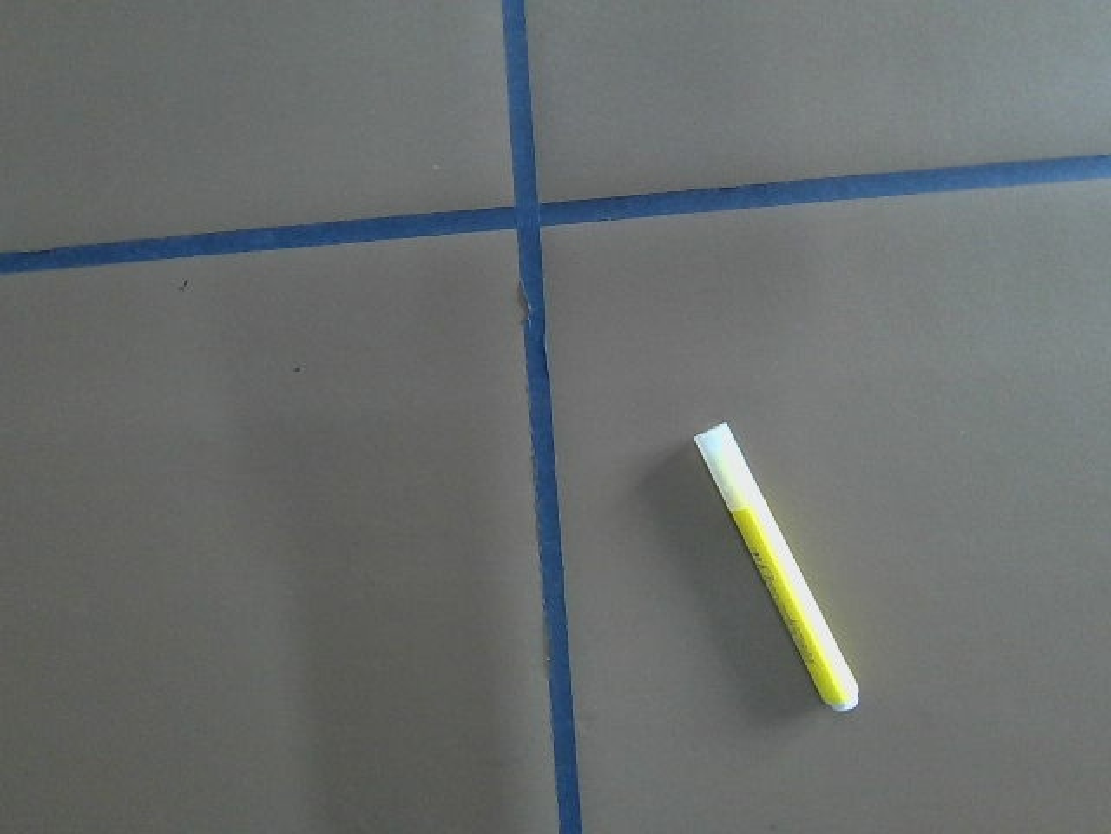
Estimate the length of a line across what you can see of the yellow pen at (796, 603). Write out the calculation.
Actual span ≈ 13.3 cm
Opposite edges: (710, 429), (848, 709)
Span in the image = sqrt((848 - 710)^2 + (709 - 429)^2) = 312 px
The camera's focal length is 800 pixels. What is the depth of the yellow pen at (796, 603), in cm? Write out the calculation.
Depth = focal length * actual span / span in the image = 800 * 13.3 / 312 = 34.1 cm
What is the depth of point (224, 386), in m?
0.366
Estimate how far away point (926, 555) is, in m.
0.351
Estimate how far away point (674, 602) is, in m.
0.357
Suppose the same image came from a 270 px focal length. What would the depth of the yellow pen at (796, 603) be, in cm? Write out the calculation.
Depth = focal length * actual span / span in the image = 270 * 13.3 / 312 = 11.5 cm
